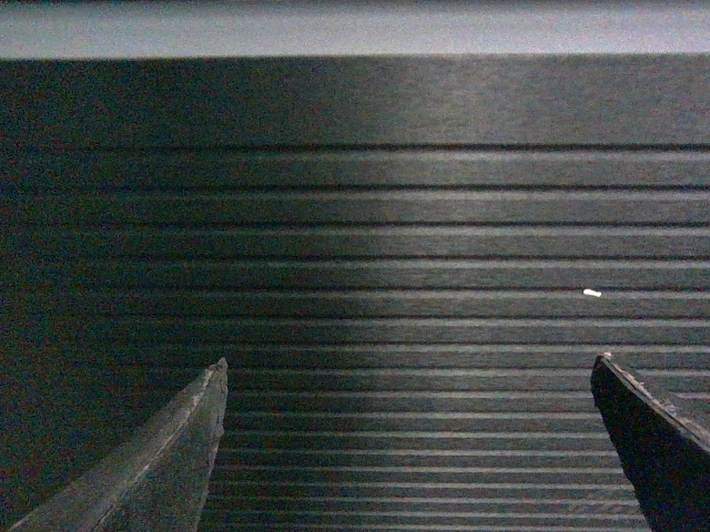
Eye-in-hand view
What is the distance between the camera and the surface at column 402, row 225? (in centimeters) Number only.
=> 26.6
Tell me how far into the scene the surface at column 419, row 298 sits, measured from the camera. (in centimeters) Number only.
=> 29.9
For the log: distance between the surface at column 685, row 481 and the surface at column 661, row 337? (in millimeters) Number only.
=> 294
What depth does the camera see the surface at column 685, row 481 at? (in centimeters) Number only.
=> 7.4
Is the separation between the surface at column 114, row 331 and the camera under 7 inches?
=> No.
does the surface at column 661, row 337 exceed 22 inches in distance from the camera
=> No.
